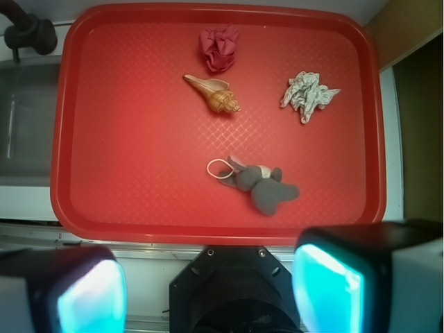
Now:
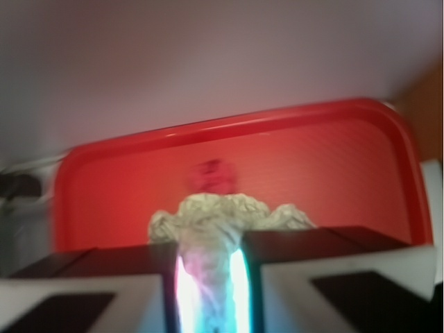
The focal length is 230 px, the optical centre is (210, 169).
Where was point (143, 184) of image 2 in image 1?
[154, 47]
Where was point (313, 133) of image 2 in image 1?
[300, 34]
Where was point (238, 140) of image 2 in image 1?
[240, 27]
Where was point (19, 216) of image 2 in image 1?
[28, 65]
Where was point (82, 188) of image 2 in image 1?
[97, 42]
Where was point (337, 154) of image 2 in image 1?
[316, 53]
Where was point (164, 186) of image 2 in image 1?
[171, 50]
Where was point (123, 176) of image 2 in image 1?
[137, 38]
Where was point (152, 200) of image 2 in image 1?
[160, 60]
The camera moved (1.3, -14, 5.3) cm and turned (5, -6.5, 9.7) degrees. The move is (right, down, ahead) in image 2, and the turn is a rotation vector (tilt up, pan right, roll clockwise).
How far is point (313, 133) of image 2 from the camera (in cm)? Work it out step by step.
Match in image 1: (300, 34)
Lens distortion: too large to triangulate
Depth ≈ 24.9 cm
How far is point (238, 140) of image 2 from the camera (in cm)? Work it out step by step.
Match in image 1: (240, 27)
Lens distortion: too large to triangulate
Depth ≈ 25.8 cm
